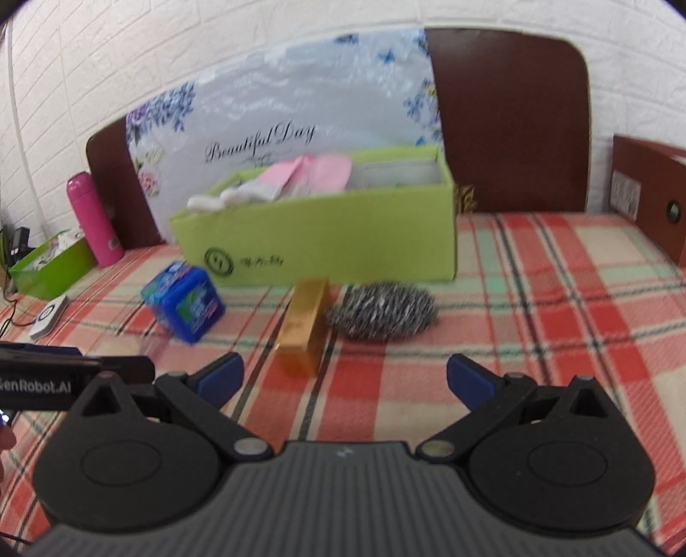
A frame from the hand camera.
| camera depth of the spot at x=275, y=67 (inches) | 13 |
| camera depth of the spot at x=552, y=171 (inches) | 13 |
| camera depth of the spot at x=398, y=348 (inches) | 9 |
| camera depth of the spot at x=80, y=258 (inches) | 19 |
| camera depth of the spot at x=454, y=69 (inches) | 12 |
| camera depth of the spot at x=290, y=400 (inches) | 8 |
